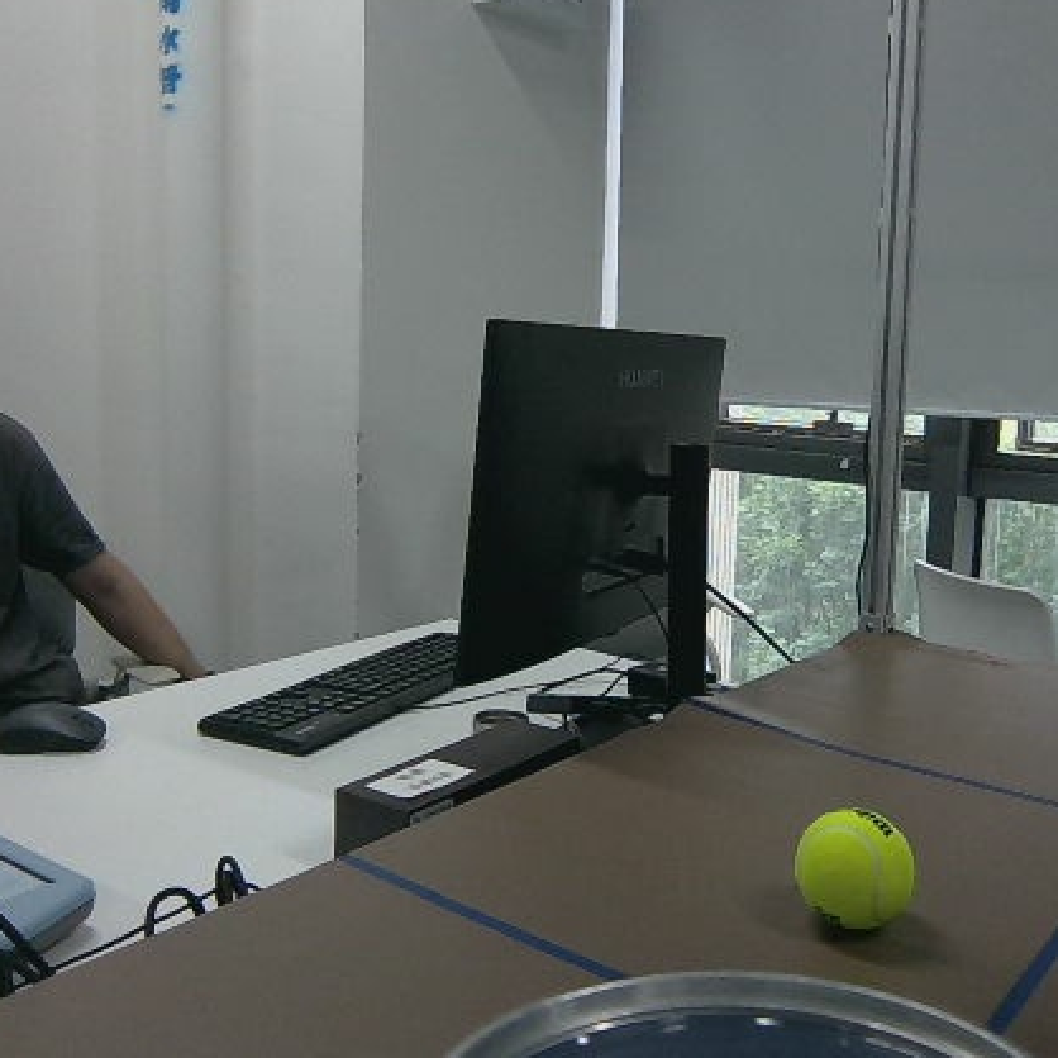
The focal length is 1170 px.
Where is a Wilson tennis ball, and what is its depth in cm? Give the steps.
Location: (851, 864)
Opposite edges: (811, 823), (900, 913)
Apparent span = sqrt((900 - 811)**2 + (913 - 823)**2) = 127 px
Physical span ~ 6.8 cm
Depth = focal length * physical span / apparent span = 1170 * 6.8 / 127 = 62.6 cm
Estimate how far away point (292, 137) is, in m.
2.370
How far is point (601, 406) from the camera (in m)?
1.139
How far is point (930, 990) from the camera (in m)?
0.621
